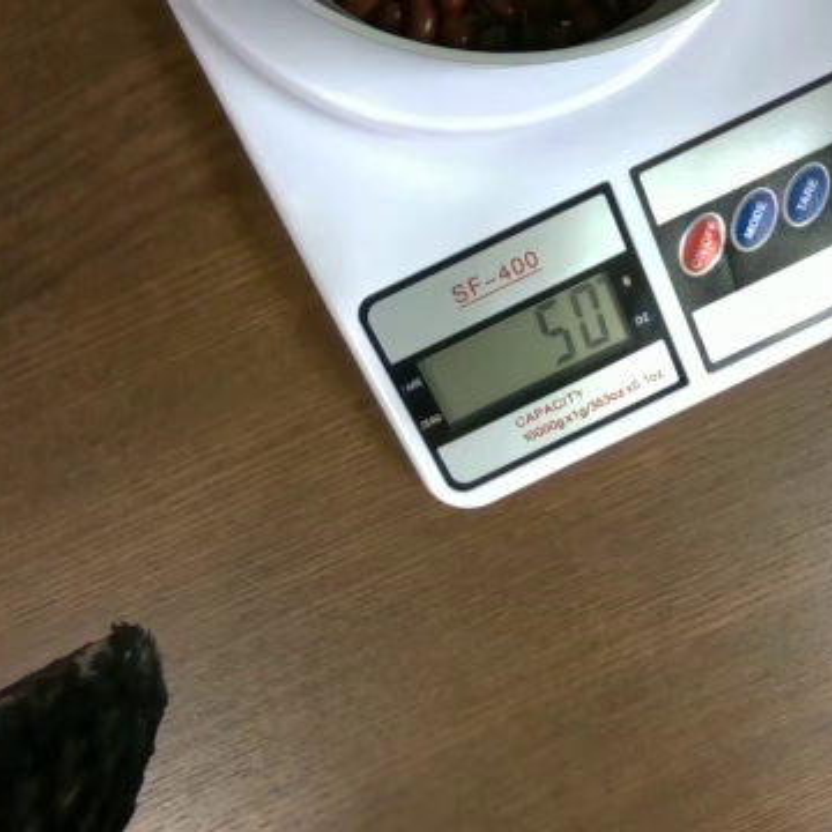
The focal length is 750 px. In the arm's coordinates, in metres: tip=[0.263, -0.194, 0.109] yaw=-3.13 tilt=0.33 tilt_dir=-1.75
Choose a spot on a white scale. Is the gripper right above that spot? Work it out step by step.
White scale: pixel (597, 227)
Spot straight below the gripper: (498, 494)
Offset right in the picture ≈ 0.024 m
Offset up in the picture ≈ 0.068 m
Picture right, in the arm's axes = (cos(yaw), sin(yaw)) = (cos(-3.13), sin(-3.13)) = (-1.000, -0.012)
Picture up, in the arm's axes = (-sin(yaw), cos(yaw)) = (0.012, -1.000)
Move = offset right · picture right + offset up · picture up = 0.024 · (-1.000, -0.012) + 0.068 · (0.012, -1.000) = (-0.023, -0.068) m
Target = tip + move = (0.263, -0.194) + (-0.023, -0.068) = (0.240, -0.262) m
Length of the move = √((-0.023)² + (-0.068)²) = 0.072 m
Lined up (within 0.02 m)? 0.072 ≥ 0.02, so no
